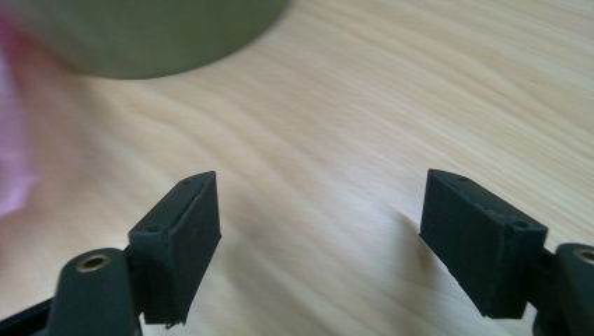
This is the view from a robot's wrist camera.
Prompt: How far does the camera sit from the spot at pixel (551,100)?
Response: 13.4 centimetres

Prompt: I'd like to know the distance between the spot at pixel (383,48) and the spot at pixel (551,100).
Response: 7.9 centimetres

Prompt: Estimate depth: the spot at pixel (496,79).
Response: 14.2 centimetres

